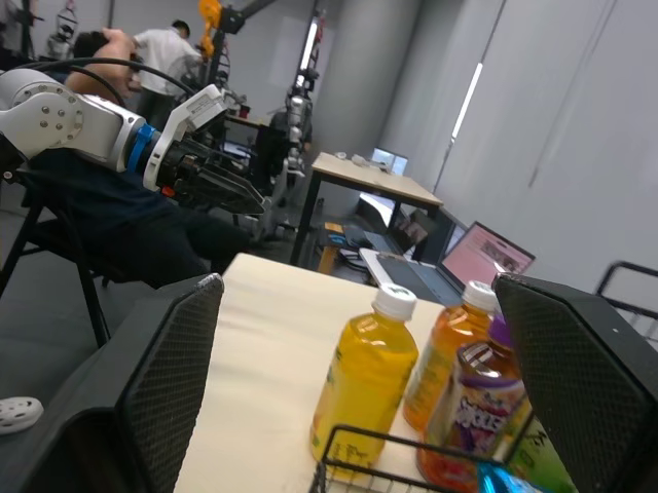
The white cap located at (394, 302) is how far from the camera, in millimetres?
Estimated at 295 mm.
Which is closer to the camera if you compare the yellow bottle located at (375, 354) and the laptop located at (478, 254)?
Pretty sure it's the yellow bottle.
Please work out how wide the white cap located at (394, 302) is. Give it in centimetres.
Best guess: 2.9 cm.
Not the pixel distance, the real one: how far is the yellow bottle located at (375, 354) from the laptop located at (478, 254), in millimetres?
approx 1045 mm
